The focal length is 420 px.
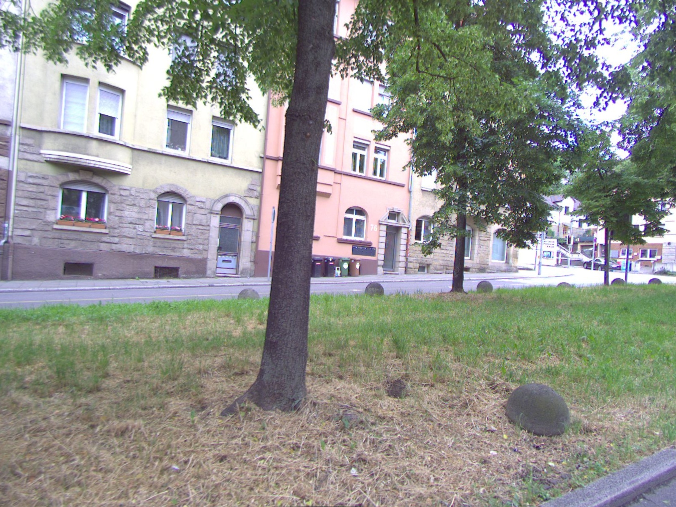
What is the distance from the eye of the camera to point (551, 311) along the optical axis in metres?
8.13

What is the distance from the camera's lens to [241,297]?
8691 millimetres

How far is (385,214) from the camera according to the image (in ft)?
76.4

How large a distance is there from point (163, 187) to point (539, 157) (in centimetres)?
1379

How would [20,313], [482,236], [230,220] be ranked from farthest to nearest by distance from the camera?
[482,236] → [230,220] → [20,313]

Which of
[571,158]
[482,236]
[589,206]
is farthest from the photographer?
[482,236]

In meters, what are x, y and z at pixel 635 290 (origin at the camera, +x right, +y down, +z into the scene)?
(8.69, 1.06, 12.41)

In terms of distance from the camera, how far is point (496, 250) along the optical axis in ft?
94.7

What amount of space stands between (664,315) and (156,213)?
1672 centimetres

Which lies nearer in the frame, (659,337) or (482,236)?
(659,337)

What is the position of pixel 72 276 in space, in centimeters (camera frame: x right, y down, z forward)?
(-954, 81, 1468)

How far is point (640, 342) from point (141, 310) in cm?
759

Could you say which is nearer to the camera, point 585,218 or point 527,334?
point 527,334

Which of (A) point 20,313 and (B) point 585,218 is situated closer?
(A) point 20,313

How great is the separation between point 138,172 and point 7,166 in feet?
13.6

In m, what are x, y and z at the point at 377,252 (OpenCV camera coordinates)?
(2.09, -0.08, 22.46)

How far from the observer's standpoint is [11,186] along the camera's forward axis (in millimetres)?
14023

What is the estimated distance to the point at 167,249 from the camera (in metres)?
16.8

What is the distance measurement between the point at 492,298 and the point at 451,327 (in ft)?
11.4

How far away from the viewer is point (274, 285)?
10.6 ft

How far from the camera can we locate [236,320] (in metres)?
6.19

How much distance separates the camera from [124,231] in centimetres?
1592

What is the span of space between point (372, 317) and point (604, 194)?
1201 cm
